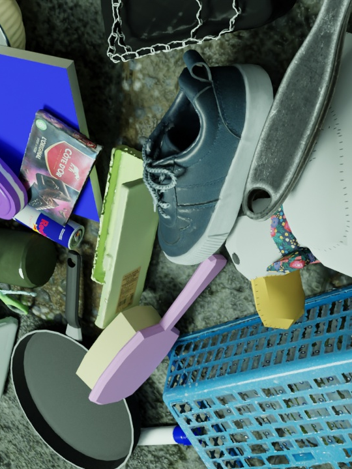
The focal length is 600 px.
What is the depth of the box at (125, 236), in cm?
66.5
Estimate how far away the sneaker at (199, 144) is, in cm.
54.5
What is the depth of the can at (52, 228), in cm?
73.8
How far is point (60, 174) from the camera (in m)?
0.640
